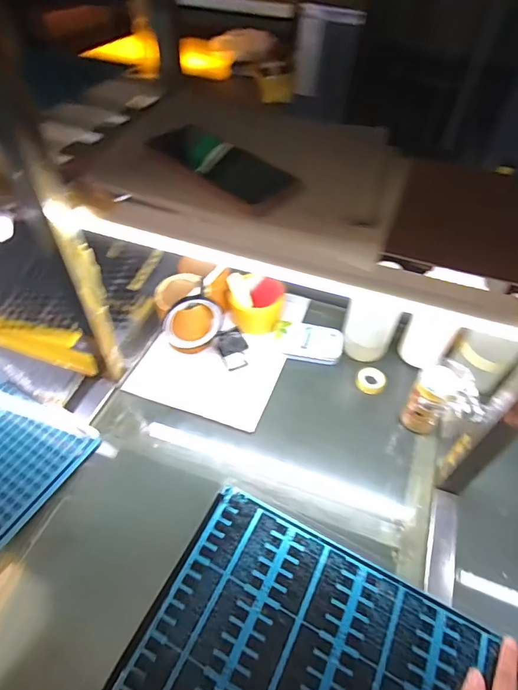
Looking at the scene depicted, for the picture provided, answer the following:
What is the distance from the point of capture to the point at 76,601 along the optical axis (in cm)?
48.6

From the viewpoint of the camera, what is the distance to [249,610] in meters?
0.455

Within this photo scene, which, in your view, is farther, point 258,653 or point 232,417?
point 232,417

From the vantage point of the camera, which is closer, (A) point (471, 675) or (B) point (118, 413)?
(A) point (471, 675)

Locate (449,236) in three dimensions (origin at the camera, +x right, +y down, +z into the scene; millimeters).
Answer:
(273, -156, 595)

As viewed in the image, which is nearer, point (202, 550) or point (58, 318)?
point (202, 550)

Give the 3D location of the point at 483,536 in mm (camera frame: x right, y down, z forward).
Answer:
(395, 337, 731)

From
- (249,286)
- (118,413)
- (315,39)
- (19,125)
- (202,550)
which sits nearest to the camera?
(19,125)

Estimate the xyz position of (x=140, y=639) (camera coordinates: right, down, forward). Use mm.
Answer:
(-125, 310, 437)

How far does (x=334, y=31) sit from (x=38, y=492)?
1352 mm

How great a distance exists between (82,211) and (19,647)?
0.482 metres

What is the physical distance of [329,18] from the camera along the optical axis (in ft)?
3.814

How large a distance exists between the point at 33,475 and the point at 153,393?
0.190 m

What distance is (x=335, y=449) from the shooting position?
2.027 ft

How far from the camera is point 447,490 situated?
21.24 inches

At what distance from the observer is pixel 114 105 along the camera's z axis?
0.554 meters

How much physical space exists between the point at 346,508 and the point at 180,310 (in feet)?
1.170

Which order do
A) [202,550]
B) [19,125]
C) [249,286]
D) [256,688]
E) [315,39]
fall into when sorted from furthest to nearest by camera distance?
[315,39], [249,286], [202,550], [256,688], [19,125]

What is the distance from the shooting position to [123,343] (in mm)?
706

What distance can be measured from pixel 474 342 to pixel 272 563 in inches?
16.94

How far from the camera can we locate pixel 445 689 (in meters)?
0.419

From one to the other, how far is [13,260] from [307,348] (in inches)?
23.35

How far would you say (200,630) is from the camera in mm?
442
